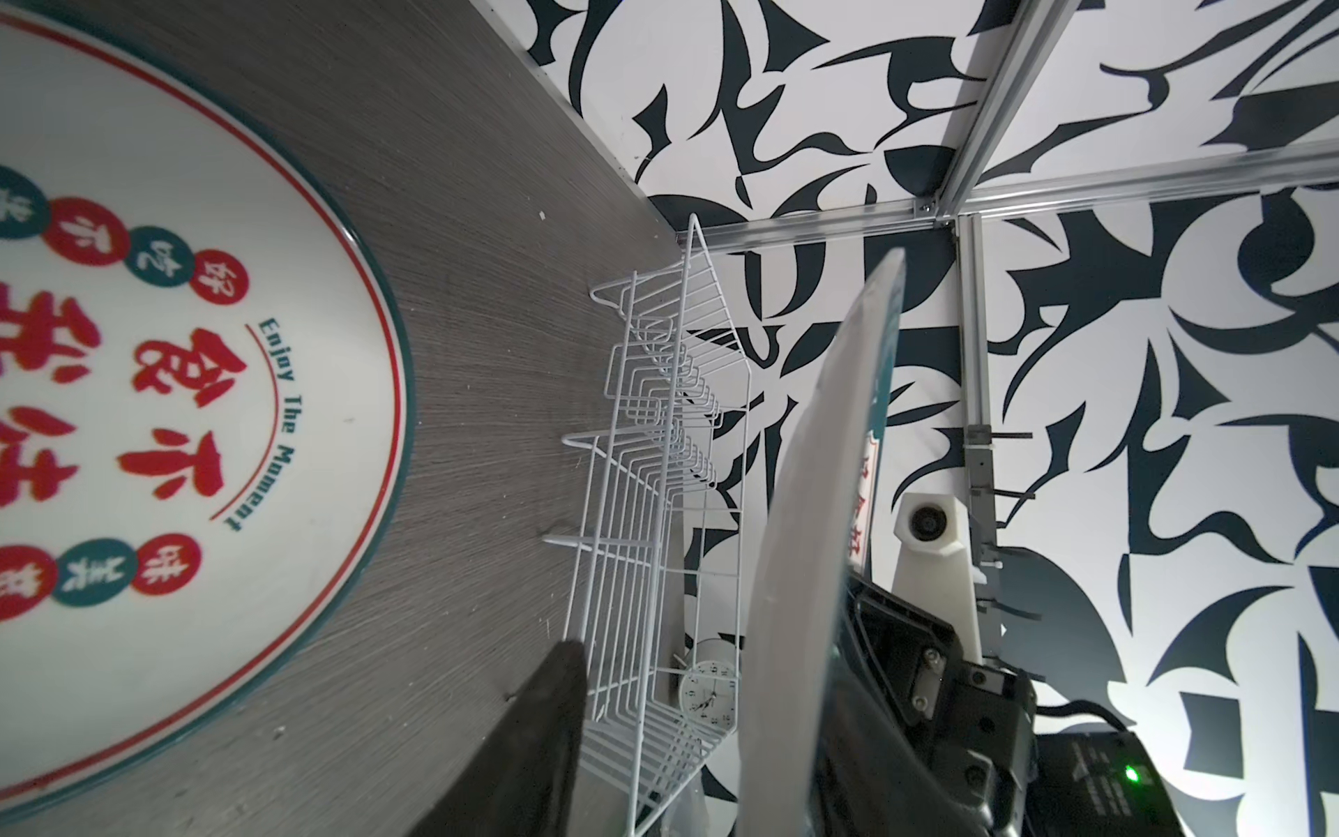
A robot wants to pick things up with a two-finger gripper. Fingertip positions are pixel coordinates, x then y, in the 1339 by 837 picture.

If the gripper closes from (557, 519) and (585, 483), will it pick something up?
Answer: No

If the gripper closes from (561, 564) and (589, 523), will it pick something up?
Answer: Yes

